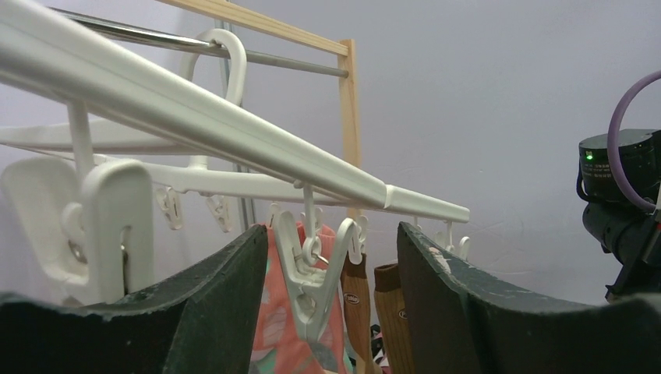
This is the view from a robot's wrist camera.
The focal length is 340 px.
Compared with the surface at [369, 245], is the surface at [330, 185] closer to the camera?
yes
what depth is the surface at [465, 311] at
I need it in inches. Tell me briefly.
Its depth is about 2.7 in.
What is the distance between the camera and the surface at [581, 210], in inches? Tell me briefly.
It's 27.2 in away.
